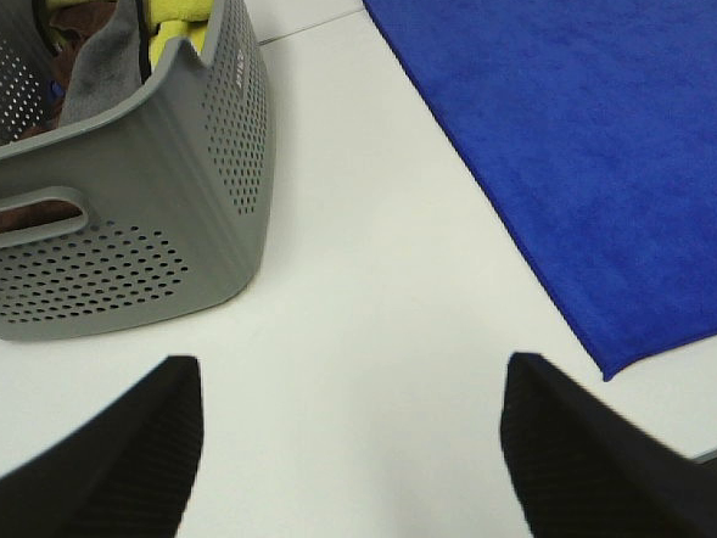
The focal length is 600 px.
1. Range to the yellow-green cloth at (183, 10) (metres)? Format: JSON
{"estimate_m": 0.491}
2. What depth does the camera see the dark cloth at (97, 59) at (metres)? Format: JSON
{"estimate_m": 0.476}
3. Find the distance between the grey perforated plastic basket at (123, 216) and the camera. I need it in metres. Format: JSON
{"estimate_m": 0.362}
4. Is the point at (707, 374) less than 0.3 m out from the lens? Format: JSON
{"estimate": false}
5. Estimate depth: the point at (79, 536). I need it in metres. Format: JSON
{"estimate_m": 0.070}
